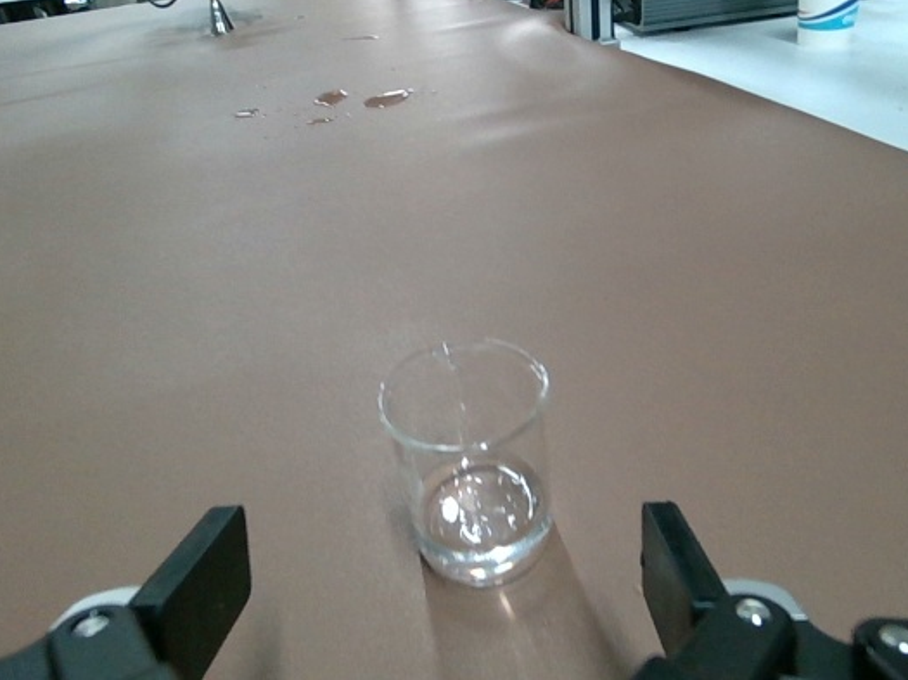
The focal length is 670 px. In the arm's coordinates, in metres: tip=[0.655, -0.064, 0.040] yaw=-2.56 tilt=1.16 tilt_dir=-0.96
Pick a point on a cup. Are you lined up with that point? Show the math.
Cup: at (462, 404)
Spot straight below the gripper: (469, 628)
Gap right in the picture: about 0.001 m
Gap up in the picture: about 0.059 m
Picture right, in the arm's axes = (cos(yaw), sin(yaw)) = (cos(-2.56), sin(-2.56)) = (-0.836, -0.549)
Picture up, in the arm's axes = (-sin(yaw), cos(yaw)) = (0.549, -0.836)
Move = gap right * picture right + gap up * picture up = 0.001 * (-0.836, -0.549) + 0.059 * (0.549, -0.836) = (0.032, -0.050) m
Target = tip + move = (0.655, -0.064) + (0.032, -0.050) = (0.687, -0.114) m
Length of the move = sqrt(0.032^2 + (-0.050)^2) = 0.059 m
Lined up (within 0.02 m)? 0.059 >= 0.02, so no
